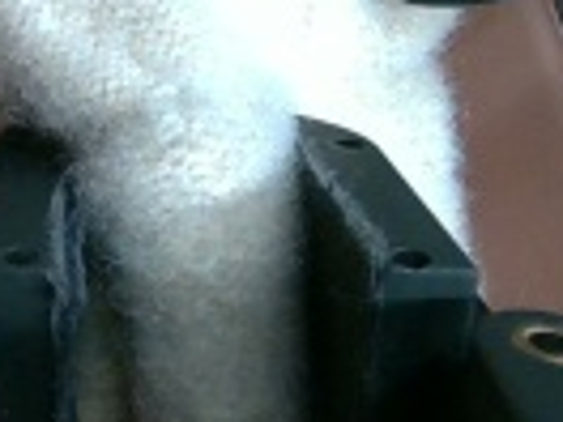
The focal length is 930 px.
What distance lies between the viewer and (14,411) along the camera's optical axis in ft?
0.247

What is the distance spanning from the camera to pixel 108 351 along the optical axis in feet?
0.308

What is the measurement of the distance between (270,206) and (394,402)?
0.022 meters

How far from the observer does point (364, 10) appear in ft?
0.346

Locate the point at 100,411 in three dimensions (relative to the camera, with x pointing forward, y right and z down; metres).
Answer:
(0.095, -0.019, 0.020)

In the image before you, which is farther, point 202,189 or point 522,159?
point 522,159

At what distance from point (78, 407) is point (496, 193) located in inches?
4.48

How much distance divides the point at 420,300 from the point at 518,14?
11.3 cm

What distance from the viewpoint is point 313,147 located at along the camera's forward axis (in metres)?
0.097

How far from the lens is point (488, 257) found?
0.192 meters

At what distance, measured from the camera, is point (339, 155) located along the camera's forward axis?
0.313ft

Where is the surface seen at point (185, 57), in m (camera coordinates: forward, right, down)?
(0.088, -0.009, -0.015)

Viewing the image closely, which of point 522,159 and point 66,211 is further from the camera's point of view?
point 522,159

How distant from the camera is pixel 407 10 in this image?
0.110 metres

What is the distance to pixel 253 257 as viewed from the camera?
91 mm

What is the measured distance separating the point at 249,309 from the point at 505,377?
2.8 cm

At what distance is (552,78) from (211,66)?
10.3 centimetres

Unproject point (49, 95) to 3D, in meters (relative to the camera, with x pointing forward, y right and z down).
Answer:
(0.086, -0.022, -0.011)

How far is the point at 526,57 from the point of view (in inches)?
7.02

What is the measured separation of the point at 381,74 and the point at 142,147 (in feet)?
0.119
